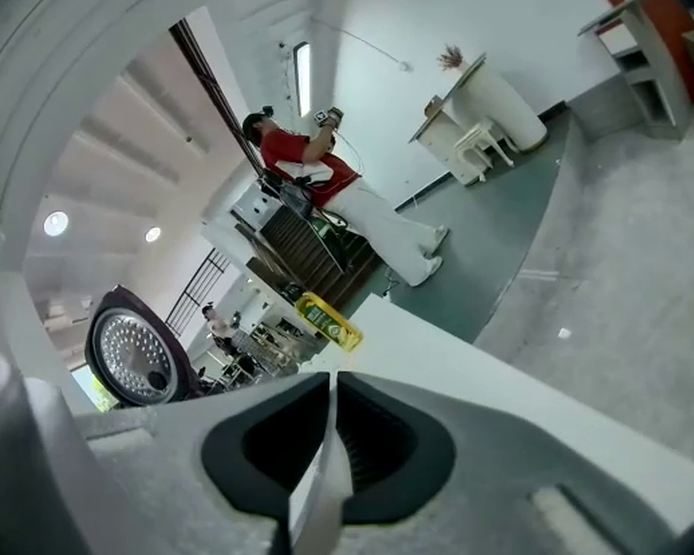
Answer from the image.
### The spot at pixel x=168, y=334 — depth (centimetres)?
29.4 cm or so.

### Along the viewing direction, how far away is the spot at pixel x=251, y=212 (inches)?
Approximately 213.9 in.

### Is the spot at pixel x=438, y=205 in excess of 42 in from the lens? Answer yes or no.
yes

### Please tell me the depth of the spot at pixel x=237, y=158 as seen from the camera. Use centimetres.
The camera is 497.7 cm from the spot at pixel x=237, y=158.

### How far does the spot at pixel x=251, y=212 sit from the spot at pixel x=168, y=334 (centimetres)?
~606.4 cm

